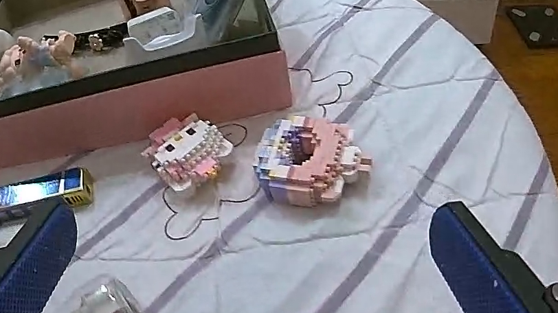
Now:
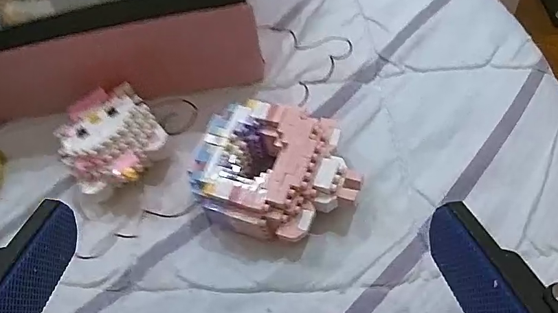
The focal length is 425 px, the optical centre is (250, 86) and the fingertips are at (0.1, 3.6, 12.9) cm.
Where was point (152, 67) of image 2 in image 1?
[212, 101]
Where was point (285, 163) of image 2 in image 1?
[321, 151]
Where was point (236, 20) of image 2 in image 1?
[272, 64]
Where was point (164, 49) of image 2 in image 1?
[216, 89]
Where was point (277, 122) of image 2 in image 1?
[311, 127]
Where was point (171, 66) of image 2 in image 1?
[223, 101]
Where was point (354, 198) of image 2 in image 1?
[368, 170]
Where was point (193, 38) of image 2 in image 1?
[239, 79]
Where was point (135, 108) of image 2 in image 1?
[208, 128]
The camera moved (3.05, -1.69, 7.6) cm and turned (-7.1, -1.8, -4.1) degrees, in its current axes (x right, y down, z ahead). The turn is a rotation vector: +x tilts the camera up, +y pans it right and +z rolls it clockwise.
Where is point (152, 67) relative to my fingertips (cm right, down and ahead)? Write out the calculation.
Same point in image 1: (212, 101)
Lens distortion: small
With the camera's turn undone = (212, 101) rotated by (7.1, 1.8, 4.1) degrees = (226, 46)
Shift in x = 226 - 152 = 74 px
Pixels from centre = 226 - 250 = -24 px
Depth = (focal length * move right - pixels from centre * move ahead) / shift = (425 * 3.05 - (-24) * 7.6) / 74 = (1296.25 - (-182.4)) / 74 = 1478.65 / 74 = 20.0 cm
Right of the camera = (x - centre x) * depth / focal length = (152 - 250) * 20.0 / 425 = -4.6 cm
Down from the camera = (y - centre y) * depth / focal length = (67 - 86) * 20.0 / 425 = -0.9 cm
Offset = (right, down, depth) - fingertips = (-4.6, -0.9, 20.0) - (0.1, 3.6, 12.9) = (-4.7, -4.5, 7.1) cm
Between the fingers? no
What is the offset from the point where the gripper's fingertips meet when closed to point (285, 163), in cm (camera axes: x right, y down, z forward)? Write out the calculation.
Same point in image 1: (321, 151)
Lens distortion: small
With the camera's turn undone = (321, 151) rotated by (7.1, 1.8, 4.1) degrees = (331, 103)
Shift in y = 103 - 163 = -60 px
Pixels from centre = 103 - 86 = 17 px
Depth = (focal length * move down - pixels from centre * move ahead) / shift = (425 * (-1.69) - 17 * 7.6) / (-60) = (-718.25 - 129.2) / (-60) = -847.45 / (-60) = 14.1 cm
Right of the camera = (x - centre x) * depth / focal length = (285 - 250) * 14.1 / 425 = 1.2 cm
Down from the camera = (y - centre y) * depth / focal length = (163 - 86) * 14.1 / 425 = 2.6 cm
Offset = (right, down, depth) - fingertips = (1.2, 2.6, 14.1) - (0.1, 3.6, 12.9) = (1.1, -1.0, 1.2) cm
Between the fingers? maybe
